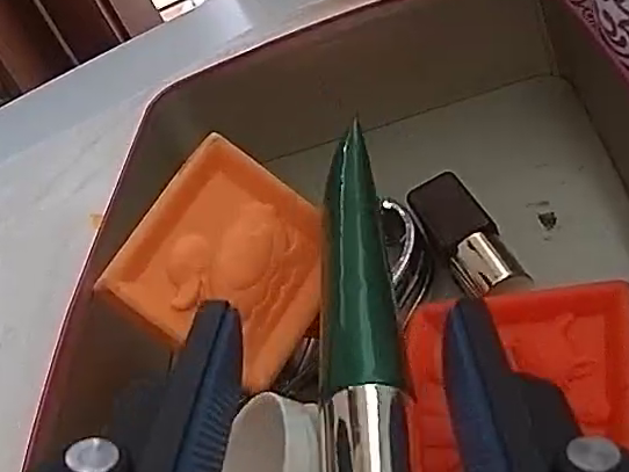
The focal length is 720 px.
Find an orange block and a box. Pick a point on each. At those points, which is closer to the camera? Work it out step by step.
Orange block: pixel (226, 234), depth ≈ 19.4 cm
Box: pixel (478, 77), depth ≈ 31.0 cm
Depths: 19.4 < 31.0
Closer: orange block
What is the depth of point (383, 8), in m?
0.299
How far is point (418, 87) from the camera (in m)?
0.314
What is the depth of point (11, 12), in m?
1.435
